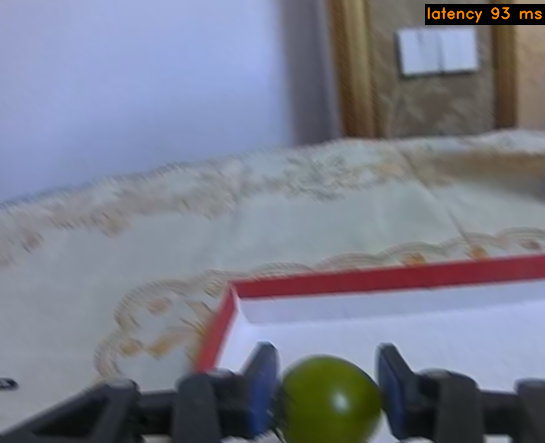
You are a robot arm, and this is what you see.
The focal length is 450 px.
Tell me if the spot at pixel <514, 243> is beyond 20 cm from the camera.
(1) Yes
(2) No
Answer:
(1)
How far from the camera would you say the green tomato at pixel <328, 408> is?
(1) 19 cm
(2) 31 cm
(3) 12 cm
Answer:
(3)
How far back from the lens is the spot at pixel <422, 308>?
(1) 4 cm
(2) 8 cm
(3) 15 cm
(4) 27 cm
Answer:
(4)
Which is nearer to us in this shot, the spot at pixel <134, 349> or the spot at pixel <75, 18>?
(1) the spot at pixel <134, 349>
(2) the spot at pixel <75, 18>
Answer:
(1)
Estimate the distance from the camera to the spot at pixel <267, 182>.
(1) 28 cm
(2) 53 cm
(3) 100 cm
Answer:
(2)
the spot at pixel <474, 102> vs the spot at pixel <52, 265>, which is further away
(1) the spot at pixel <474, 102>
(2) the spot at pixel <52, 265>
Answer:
(1)
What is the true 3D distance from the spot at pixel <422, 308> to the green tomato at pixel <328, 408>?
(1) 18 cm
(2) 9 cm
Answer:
(1)
